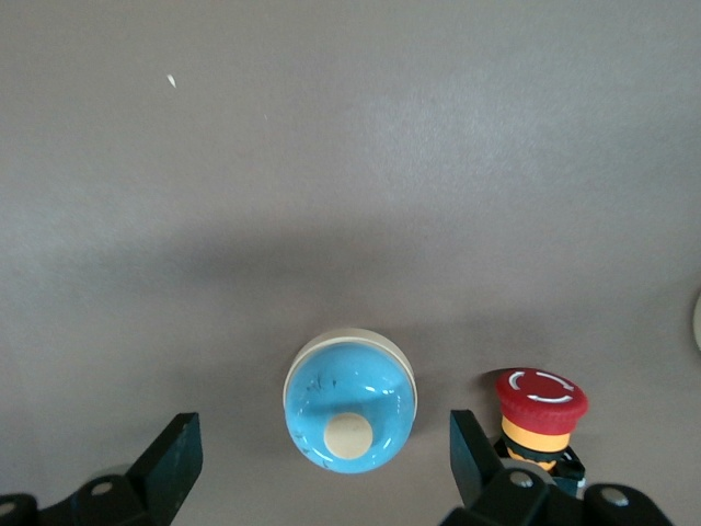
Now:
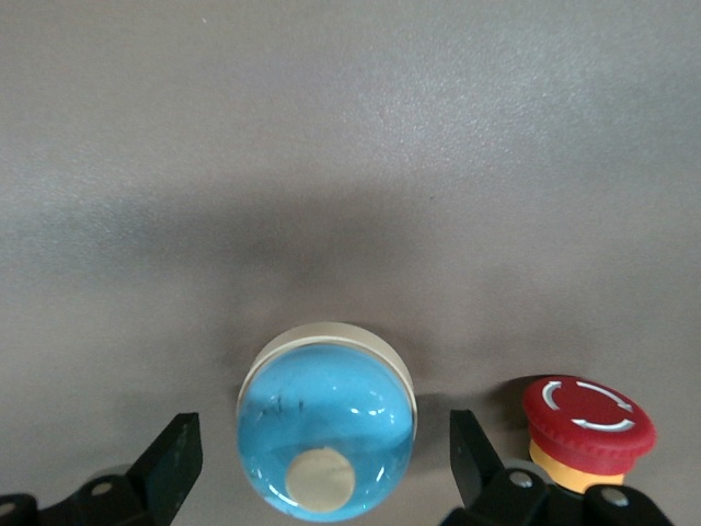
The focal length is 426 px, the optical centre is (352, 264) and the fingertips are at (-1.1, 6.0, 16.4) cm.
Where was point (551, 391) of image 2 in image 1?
[516, 378]
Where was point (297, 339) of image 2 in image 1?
[328, 339]
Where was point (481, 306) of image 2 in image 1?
[463, 315]
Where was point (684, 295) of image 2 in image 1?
[614, 307]
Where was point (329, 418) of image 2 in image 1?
[354, 393]
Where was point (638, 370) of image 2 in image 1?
[582, 364]
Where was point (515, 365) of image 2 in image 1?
[490, 360]
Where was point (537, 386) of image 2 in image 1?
[505, 375]
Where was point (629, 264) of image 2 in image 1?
[572, 284]
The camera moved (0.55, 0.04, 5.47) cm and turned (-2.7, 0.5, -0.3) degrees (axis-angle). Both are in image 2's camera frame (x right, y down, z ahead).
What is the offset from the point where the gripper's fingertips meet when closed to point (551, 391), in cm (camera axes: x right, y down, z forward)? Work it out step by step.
In image 1: (516, 378)
Lens distortion: small
Corrected for the turn = (516, 378) rotated by (2.7, -0.5, 0.3) degrees = (509, 357)
Parallax in x = 509 - 551 = -42 px
Pixels from centre = 509 - 352 = 157 px
Depth = (focal length × move right - pixels from centre × move ahead) / parallax = (426 × 0.55 - 157 × 5.47) / (-42) = (234.3 - 858.79) / (-42) = -624.49 / (-42) = 14.9 cm
Right of the camera = (x - centre x) × depth / focal length = (551 - 352) × 14.9 / 426 = 7.0 cm
Down from the camera = (y - centre y) × depth / focal length = (391 - 264) × 14.9 / 426 = 4.4 cm
Offset = (right, down, depth) - fingertips = (7.0, 4.4, 14.9) - (-1.1, 6.0, 16.4) = (8.1, -1.6, -1.5) cm
If I closed now, would that point be between the fingertips? no
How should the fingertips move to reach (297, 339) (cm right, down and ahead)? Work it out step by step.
In image 1: (328, 339)
Lens distortion: small
Corrected for the turn = (328, 339) rotated by (2.7, -0.5, 0.3) degrees = (324, 318)
Parallax in x = 324 - 297 = 27 px
Pixels from centre = 324 - 352 = -28 px
Depth = (focal length × move right - pixels from centre × move ahead) / parallax = (426 × 0.55 - (-28) × 5.47) / 27 = (234.3 - (-153.16)) / 27 = 387.46 / 27 = 14.4 cm
Right of the camera = (x - centre x) × depth / focal length = (297 - 352) × 14.4 / 426 = -1.9 cm
Down from the camera = (y - centre y) × depth / focal length = (339 - 264) × 14.4 / 426 = 2.5 cm
Offset = (right, down, depth) - fingertips = (-1.9, 2.5, 14.4) - (-1.1, 6.0, 16.4) = (-0.8, -3.5, -2.0) cm
If I closed now, would that point be between the fingertips? no
